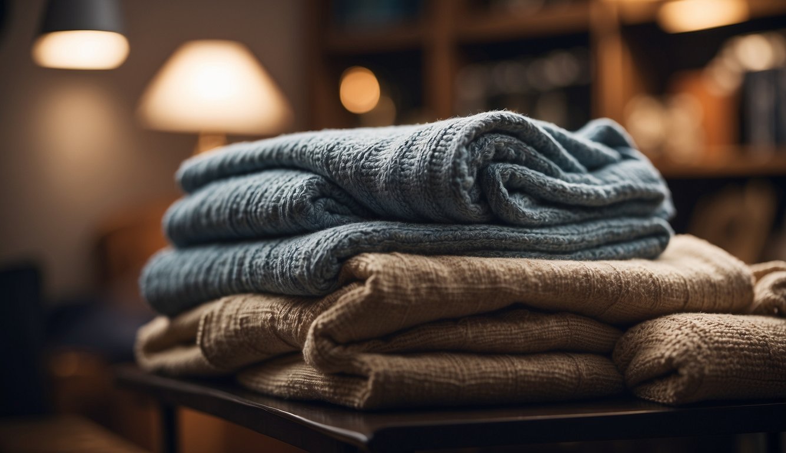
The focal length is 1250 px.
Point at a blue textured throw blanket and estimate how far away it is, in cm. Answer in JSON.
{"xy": [393, 186], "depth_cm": 95.4}
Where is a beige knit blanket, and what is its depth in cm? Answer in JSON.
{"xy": [448, 325], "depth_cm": 95.5}
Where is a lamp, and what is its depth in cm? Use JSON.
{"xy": [214, 94], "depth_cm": 273.8}
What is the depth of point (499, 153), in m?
0.99
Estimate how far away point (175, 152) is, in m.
3.27
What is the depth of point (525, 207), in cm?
100.3
